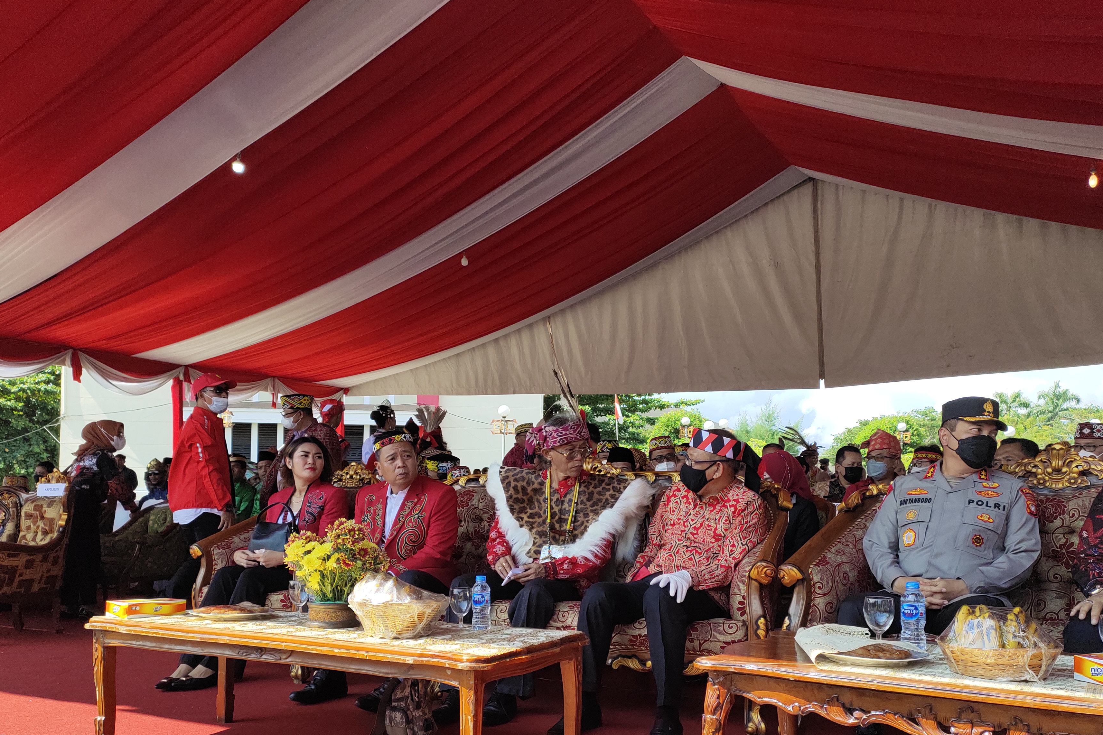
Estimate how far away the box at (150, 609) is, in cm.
345.3
